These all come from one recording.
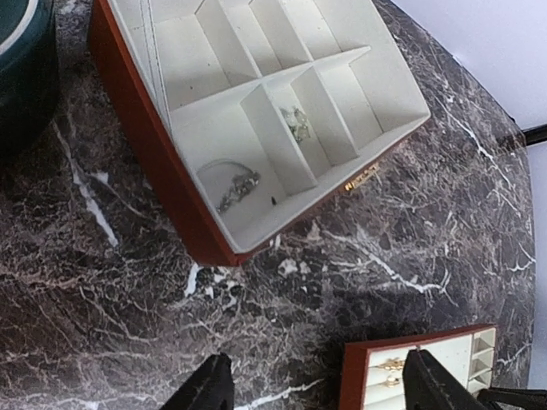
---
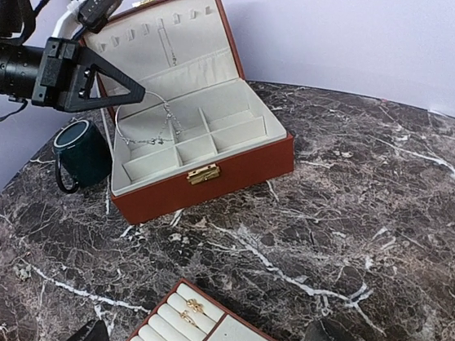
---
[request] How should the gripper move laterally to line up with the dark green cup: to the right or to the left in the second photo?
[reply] Left.
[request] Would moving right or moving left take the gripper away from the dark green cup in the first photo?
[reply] Right.
